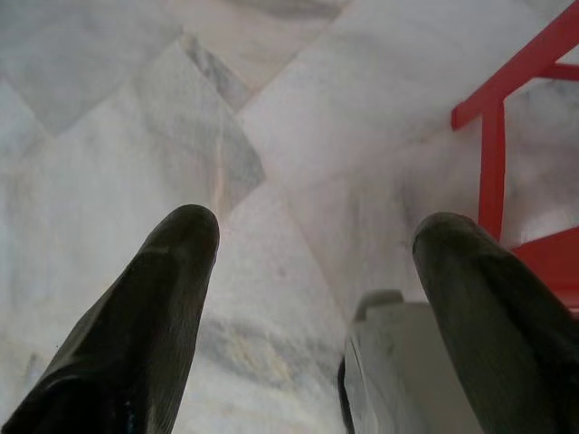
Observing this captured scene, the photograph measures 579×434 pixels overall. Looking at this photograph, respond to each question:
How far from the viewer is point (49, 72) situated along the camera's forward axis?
0.744 metres

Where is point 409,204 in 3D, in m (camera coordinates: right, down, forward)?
(0.185, -0.017, 0.585)

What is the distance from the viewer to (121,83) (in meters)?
0.691

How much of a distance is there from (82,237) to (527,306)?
0.697 metres

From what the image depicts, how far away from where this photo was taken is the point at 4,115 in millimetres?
719

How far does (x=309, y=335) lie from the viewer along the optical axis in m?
0.558

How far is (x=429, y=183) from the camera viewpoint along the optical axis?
59.0 cm

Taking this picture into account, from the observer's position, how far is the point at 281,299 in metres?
0.572

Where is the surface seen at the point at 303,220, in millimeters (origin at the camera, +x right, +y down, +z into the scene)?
(16, 7, 595)

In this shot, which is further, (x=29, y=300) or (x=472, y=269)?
(x=29, y=300)

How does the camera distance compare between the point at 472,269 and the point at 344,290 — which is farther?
the point at 344,290

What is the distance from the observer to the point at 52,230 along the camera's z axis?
0.638 metres

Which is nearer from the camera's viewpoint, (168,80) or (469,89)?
(469,89)

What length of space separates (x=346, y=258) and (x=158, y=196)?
333 millimetres

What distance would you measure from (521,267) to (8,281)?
780mm

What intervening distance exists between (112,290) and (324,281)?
0.522 meters

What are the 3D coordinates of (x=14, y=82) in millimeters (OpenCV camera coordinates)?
(-577, -275, 753)

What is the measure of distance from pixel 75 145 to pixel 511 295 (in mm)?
763

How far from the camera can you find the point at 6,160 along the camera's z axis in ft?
2.236

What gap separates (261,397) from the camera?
547mm

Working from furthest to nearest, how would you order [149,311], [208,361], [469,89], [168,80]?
[168,80], [469,89], [208,361], [149,311]

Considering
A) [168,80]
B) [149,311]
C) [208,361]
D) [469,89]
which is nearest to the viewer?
[149,311]

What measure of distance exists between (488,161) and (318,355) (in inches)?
14.30
